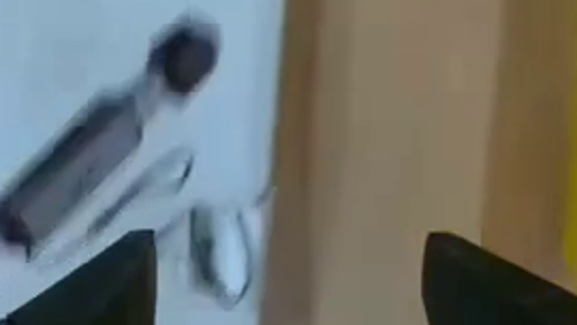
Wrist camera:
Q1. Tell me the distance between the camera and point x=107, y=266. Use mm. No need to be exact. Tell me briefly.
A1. Somewhere near 90 mm.

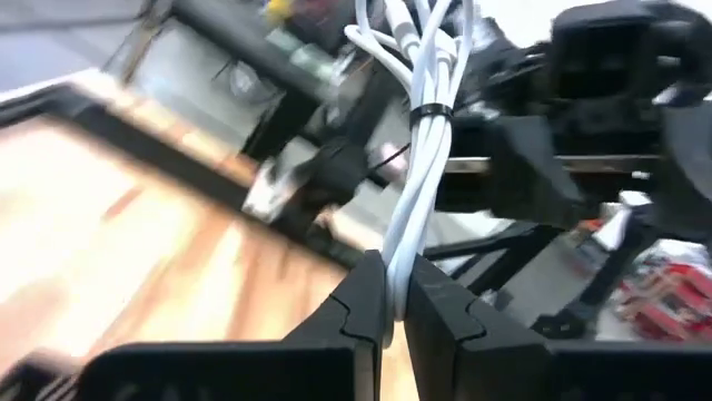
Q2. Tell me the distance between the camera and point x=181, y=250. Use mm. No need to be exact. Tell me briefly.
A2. Somewhere near 438 mm.

